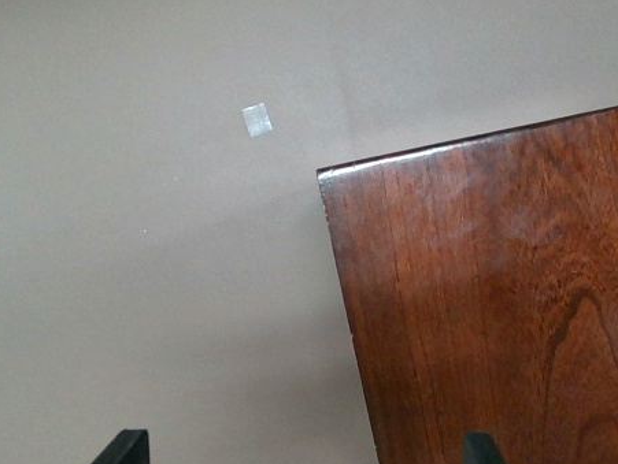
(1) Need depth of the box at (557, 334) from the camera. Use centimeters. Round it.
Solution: 34 cm
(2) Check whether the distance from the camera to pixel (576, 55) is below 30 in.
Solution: yes
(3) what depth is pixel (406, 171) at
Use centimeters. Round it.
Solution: 34 cm
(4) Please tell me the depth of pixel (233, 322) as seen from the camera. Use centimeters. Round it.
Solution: 57 cm
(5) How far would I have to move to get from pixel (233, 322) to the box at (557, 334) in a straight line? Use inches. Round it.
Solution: 13 in
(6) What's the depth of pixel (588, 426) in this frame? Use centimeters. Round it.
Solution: 34 cm
